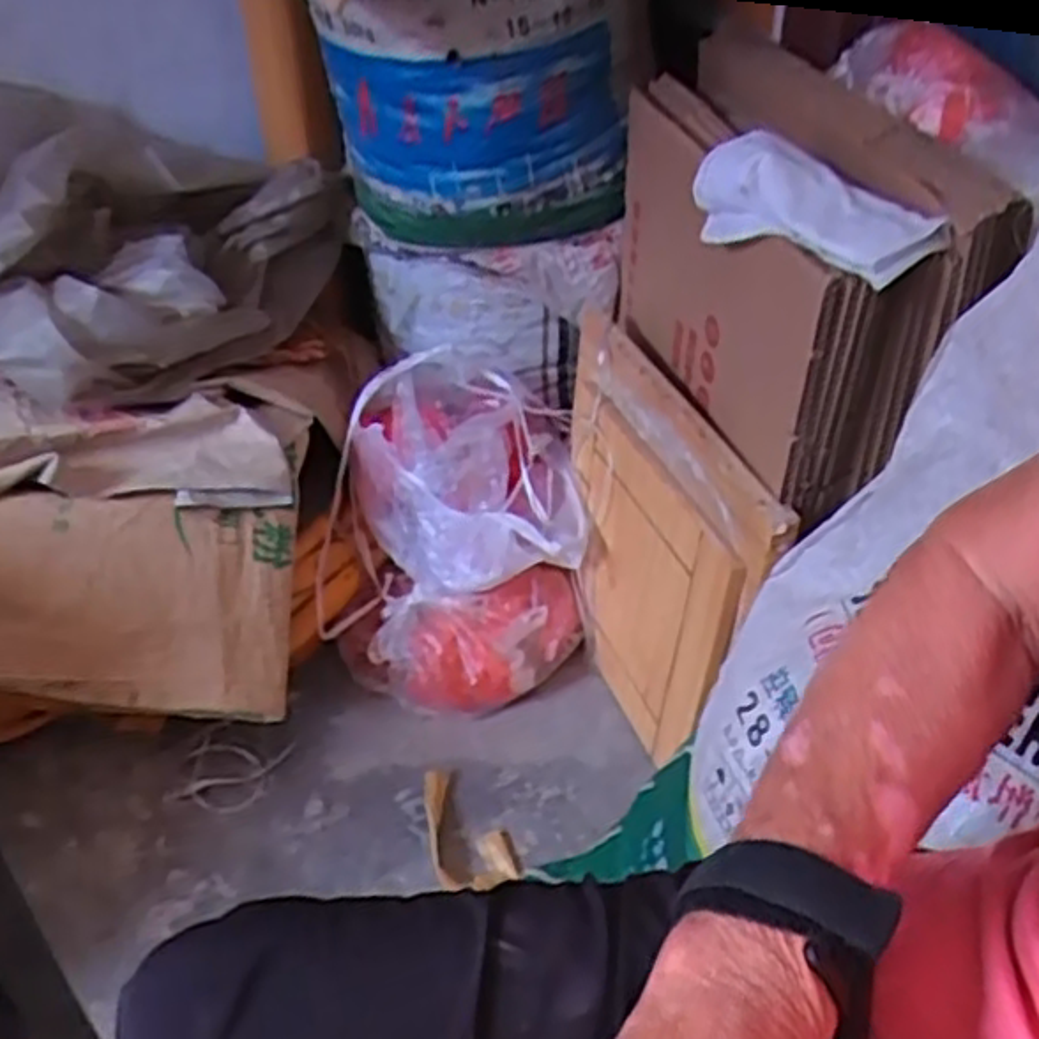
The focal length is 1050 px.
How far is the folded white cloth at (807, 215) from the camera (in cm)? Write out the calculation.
Endpoints: (694, 176), (947, 246)
Real size ~ 20.3 cm
Size in pixels = sqrt((947 - 694)**2 + (246 - 176)**2) = 263 px
Depth = focal length * real size / size in pixels = 1050 * 20.3 / 263 = 81.0 cm
